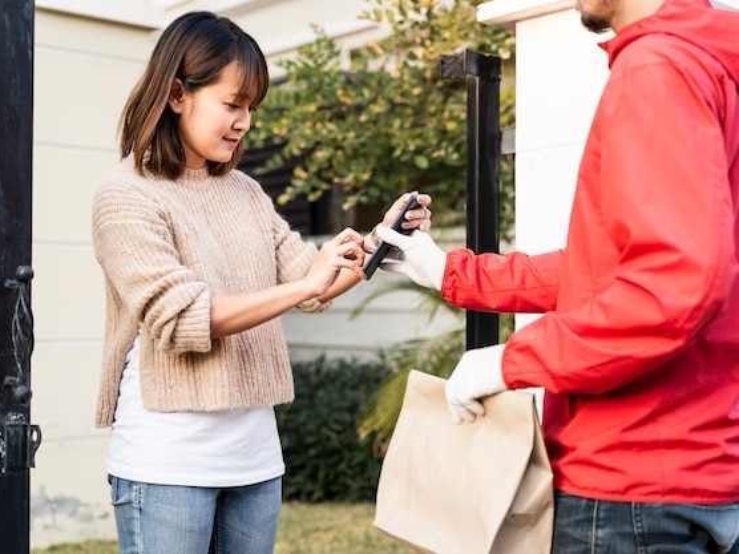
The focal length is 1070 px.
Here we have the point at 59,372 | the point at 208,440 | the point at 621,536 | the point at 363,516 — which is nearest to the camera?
the point at 621,536

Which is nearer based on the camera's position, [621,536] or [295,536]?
[621,536]

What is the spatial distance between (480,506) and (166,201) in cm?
90

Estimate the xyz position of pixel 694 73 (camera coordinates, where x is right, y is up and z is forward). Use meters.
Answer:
(0.42, 0.26, 1.40)

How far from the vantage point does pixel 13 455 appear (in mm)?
1893

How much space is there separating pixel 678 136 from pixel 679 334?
251mm

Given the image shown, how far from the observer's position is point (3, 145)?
192cm

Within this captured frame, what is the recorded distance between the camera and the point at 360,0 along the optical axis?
6.57 meters

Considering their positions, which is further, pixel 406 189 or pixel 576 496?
pixel 406 189

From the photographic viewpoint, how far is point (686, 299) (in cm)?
133

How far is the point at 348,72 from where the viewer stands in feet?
19.9

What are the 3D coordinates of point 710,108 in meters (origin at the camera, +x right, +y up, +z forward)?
(0.44, 0.22, 1.39)

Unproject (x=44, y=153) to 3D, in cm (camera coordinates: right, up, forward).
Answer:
(-146, 56, 483)

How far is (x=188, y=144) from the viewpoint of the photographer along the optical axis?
220 cm

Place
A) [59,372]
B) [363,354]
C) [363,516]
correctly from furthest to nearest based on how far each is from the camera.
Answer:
1. [363,354]
2. [363,516]
3. [59,372]

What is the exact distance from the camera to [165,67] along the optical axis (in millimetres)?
2123

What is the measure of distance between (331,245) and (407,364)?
11.9ft

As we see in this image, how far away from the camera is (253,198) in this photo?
7.62 ft

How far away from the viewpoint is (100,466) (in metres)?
4.98

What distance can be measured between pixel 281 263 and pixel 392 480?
0.71 m

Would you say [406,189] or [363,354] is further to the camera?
[363,354]

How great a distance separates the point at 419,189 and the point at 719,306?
4931 mm

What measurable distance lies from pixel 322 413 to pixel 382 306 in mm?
898
